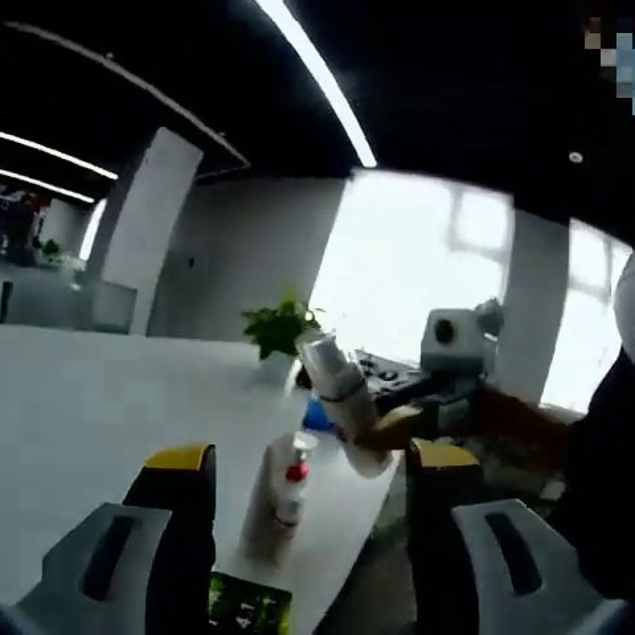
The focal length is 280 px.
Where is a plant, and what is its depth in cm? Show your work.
Pixel: (274, 330)
Edge pixels: (253, 341), (314, 314)
Size in the image = sqrt((314 - 253)^2 + (341 - 314)^2) = 67 px
Physical size: about 27.9 cm
Depth = focal length * physical size / size in the image = 280 * 27.9 / 67 = 116.6 cm
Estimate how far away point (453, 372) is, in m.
0.235
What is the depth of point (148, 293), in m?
2.658
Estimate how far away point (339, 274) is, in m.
2.578
